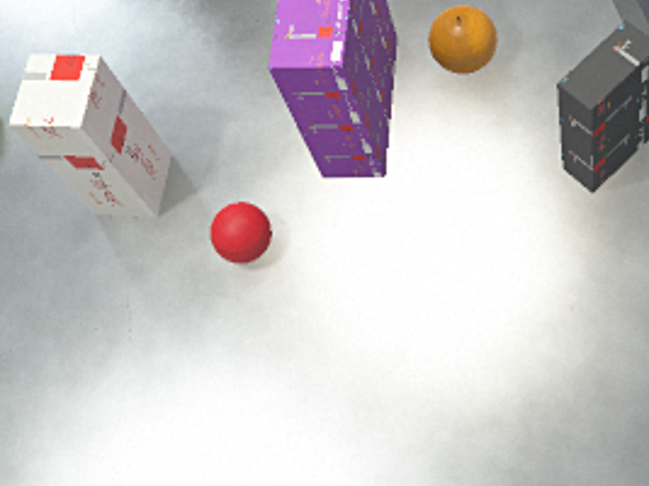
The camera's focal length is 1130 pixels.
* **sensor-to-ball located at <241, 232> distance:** 1020 millimetres
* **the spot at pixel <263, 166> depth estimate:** 1103 millimetres
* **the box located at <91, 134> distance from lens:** 955 millimetres
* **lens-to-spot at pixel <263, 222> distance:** 1033 millimetres
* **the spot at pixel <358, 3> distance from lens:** 938 millimetres
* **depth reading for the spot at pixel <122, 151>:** 1018 millimetres
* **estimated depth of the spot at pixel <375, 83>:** 1015 millimetres
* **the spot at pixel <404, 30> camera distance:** 1128 millimetres
